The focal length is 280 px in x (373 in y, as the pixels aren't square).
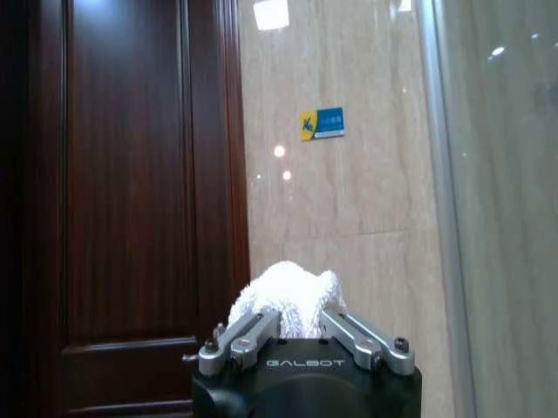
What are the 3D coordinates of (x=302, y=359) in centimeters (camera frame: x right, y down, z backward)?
(0.9, 5.0, -13.1)

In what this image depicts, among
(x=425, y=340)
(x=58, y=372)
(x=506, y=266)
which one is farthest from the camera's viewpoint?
(x=58, y=372)

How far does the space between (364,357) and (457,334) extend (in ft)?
2.374

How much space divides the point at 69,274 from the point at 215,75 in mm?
678

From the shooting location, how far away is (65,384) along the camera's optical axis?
0.880 meters

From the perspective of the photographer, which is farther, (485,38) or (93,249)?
(93,249)

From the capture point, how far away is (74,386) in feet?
2.885

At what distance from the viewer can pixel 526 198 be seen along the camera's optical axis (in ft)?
1.907

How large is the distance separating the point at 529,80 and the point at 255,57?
65.5 cm

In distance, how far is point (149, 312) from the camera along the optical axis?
0.886 metres

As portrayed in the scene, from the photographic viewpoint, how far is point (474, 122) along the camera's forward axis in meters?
0.700

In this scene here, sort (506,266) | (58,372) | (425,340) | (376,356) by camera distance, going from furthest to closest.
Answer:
(58,372), (425,340), (506,266), (376,356)

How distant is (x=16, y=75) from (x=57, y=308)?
0.598 metres

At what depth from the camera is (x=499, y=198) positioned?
0.633m

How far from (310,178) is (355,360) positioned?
67.3 cm

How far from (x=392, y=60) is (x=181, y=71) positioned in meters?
0.666

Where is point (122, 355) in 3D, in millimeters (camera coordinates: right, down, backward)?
(-503, 332, -880)

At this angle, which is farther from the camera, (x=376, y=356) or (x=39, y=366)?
(x=39, y=366)

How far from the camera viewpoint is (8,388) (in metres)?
0.848

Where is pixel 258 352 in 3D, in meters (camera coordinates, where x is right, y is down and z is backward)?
(-0.012, 0.049, -0.135)

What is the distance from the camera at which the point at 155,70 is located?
0.960m

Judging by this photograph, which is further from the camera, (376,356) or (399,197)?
(399,197)

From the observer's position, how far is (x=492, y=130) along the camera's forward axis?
649mm
